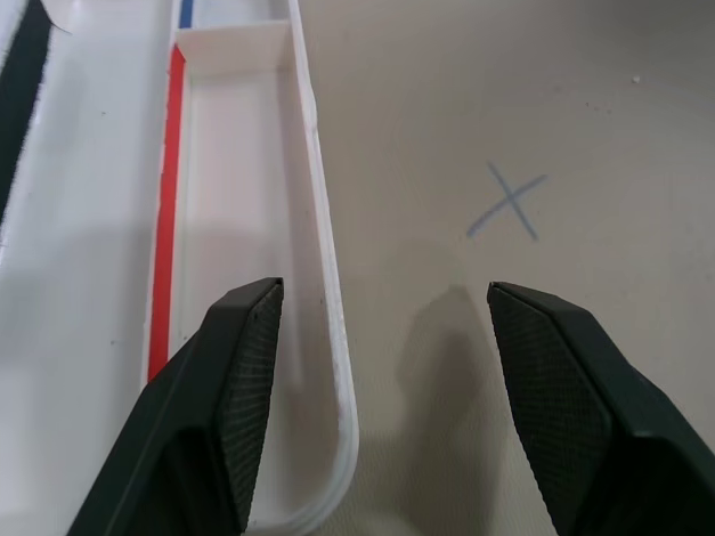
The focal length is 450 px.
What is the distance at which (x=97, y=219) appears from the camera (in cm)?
11.8

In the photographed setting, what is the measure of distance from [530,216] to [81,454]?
12.2 centimetres

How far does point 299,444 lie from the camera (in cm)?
9.6

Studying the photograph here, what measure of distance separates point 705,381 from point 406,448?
0.235 ft

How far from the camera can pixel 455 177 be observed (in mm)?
127

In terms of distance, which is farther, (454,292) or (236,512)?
(454,292)

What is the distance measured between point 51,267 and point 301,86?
0.08m

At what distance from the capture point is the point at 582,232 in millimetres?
121

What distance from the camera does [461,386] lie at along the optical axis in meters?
0.10

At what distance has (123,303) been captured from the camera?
108 mm

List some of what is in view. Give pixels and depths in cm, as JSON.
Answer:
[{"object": "pencilled cross", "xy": [508, 203], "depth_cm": 12.5}]

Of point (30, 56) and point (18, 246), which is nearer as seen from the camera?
point (18, 246)

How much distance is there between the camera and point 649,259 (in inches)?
4.66

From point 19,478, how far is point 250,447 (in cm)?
5.7

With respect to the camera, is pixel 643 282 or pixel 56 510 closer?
pixel 56 510

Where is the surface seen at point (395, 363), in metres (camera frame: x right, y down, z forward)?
(0.009, 0.022, 0.104)

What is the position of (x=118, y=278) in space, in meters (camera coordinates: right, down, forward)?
(-0.059, 0.003, 0.111)

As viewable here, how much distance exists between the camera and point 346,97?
0.460 feet
